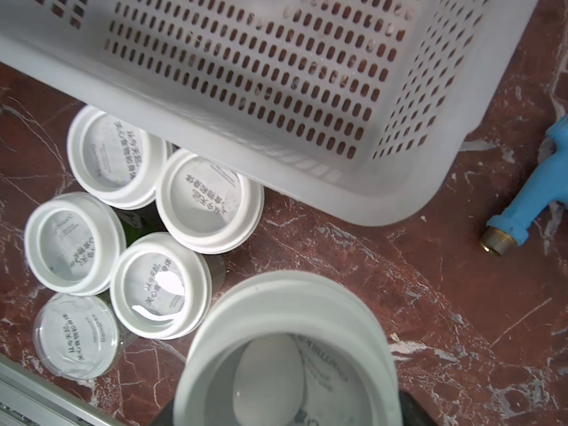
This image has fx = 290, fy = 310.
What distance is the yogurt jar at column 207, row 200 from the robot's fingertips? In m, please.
0.146
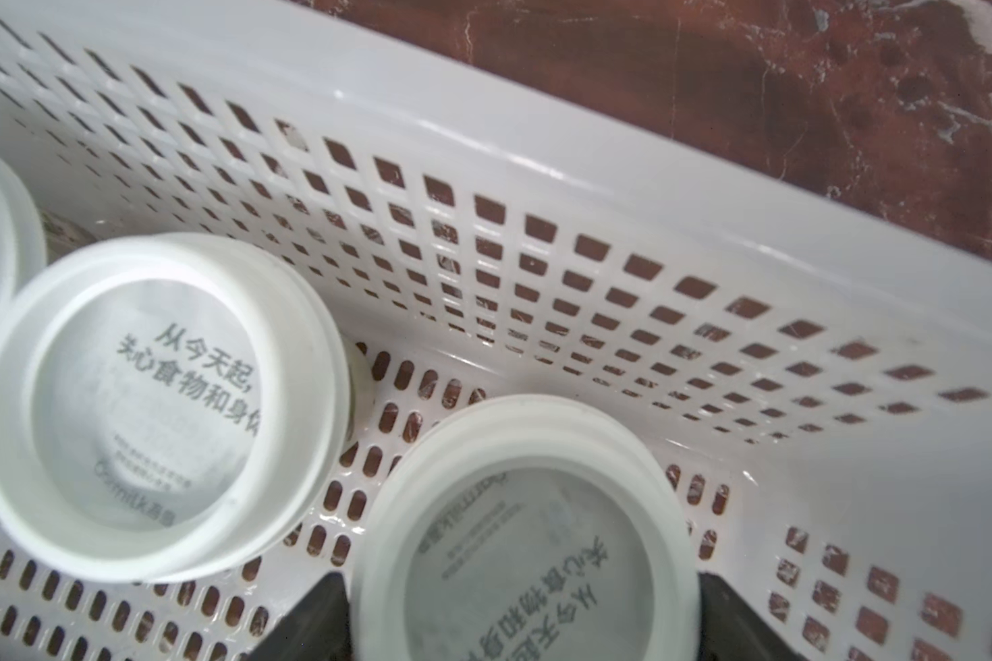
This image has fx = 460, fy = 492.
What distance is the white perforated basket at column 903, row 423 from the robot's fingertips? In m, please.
0.094
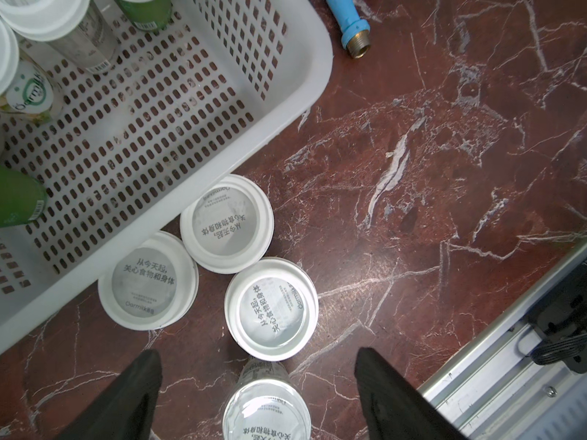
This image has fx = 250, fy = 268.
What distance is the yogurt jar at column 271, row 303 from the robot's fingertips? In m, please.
0.100
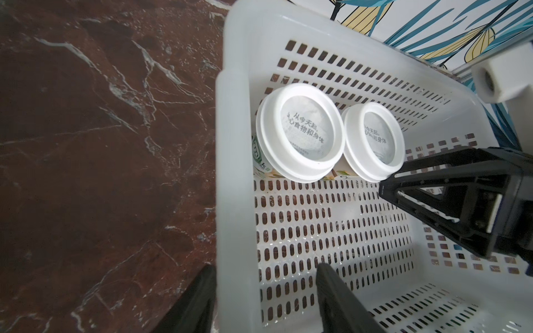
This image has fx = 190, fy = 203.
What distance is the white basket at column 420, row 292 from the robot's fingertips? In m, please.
0.262
